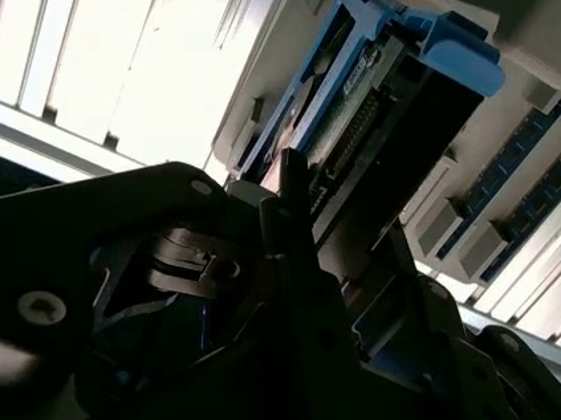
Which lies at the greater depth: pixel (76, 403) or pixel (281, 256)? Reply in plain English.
Pixel (281, 256) is farther.
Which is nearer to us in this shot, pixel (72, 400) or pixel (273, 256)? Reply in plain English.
Should be pixel (72, 400).
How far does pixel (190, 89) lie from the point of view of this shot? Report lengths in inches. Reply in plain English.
That's 12.6 inches.
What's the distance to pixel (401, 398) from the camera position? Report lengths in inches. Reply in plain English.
I'd estimate 3.4 inches.
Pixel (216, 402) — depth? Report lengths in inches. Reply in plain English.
Its depth is about 2.9 inches.
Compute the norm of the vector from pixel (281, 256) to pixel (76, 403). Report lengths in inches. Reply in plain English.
Just about 1.8 inches.
